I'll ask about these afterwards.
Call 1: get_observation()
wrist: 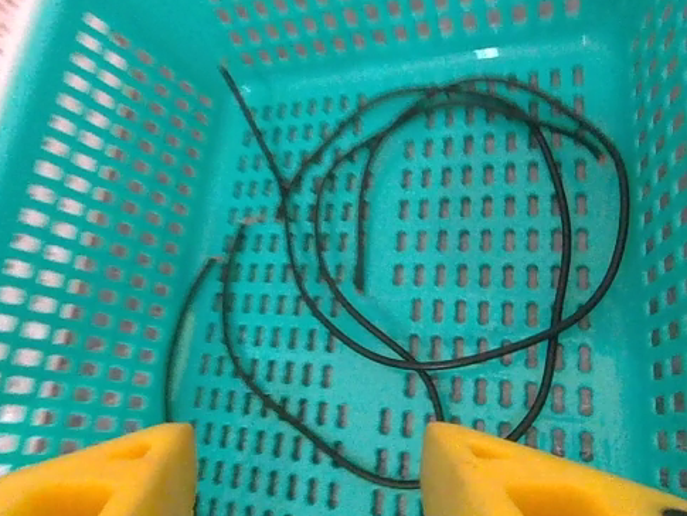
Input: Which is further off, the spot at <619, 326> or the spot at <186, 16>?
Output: spot at <186, 16>
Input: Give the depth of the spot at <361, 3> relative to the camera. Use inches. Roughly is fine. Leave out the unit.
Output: 10
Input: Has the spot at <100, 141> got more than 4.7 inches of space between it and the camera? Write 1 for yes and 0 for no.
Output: 1
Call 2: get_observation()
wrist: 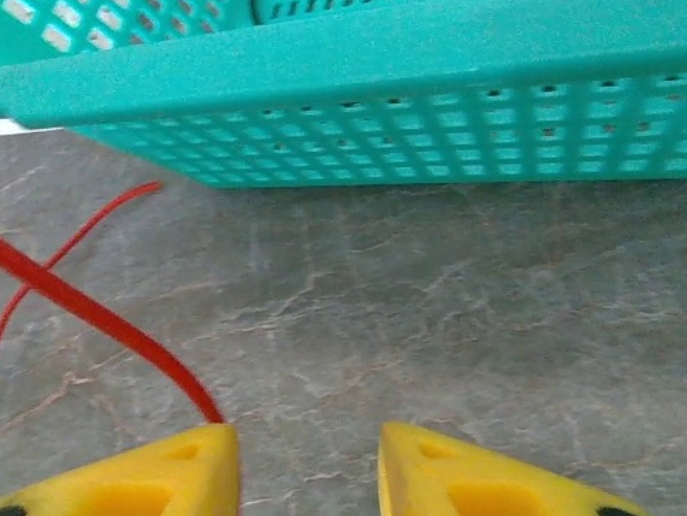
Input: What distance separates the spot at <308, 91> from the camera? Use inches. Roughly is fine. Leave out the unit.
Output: 3
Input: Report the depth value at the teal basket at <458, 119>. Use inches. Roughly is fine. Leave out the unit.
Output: 5
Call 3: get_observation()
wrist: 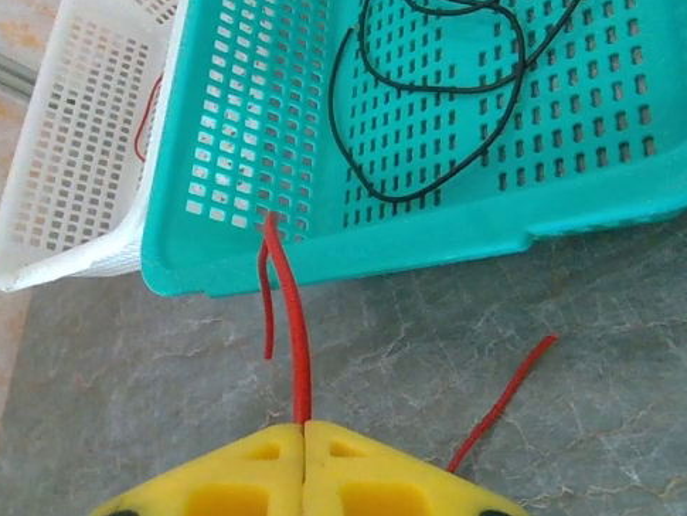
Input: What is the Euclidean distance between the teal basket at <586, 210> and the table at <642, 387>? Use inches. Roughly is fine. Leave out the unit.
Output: 4
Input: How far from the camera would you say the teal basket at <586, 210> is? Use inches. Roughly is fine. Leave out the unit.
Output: 5
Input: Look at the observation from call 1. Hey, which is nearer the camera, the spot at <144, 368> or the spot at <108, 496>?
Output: spot at <108, 496>
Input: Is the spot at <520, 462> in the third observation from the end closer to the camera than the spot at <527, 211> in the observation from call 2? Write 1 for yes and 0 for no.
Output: 1
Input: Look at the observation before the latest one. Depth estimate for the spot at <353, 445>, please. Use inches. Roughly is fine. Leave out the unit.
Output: 7
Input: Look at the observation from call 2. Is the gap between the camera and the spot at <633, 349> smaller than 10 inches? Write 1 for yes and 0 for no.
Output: 1
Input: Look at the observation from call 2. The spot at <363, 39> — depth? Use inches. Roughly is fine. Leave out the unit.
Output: 3
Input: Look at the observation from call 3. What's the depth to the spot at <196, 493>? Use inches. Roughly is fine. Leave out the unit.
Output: 3
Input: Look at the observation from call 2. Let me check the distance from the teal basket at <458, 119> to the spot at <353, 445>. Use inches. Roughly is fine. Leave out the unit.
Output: 4
